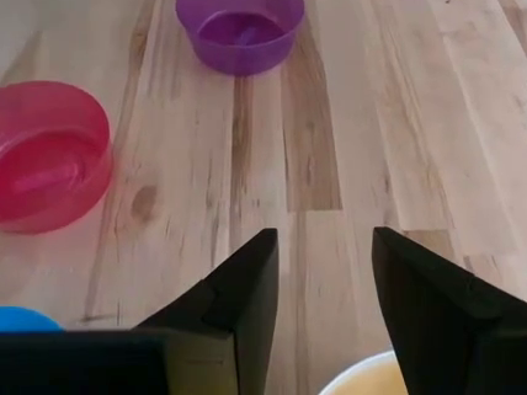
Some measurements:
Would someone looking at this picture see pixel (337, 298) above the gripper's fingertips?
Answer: no
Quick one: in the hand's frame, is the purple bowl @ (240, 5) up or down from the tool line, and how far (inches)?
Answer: 3.0 inches up
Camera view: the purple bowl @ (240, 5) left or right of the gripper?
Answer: left
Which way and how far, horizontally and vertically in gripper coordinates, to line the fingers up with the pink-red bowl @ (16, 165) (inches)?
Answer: 9.0 inches left, 1.8 inches down
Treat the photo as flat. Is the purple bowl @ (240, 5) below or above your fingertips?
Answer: above
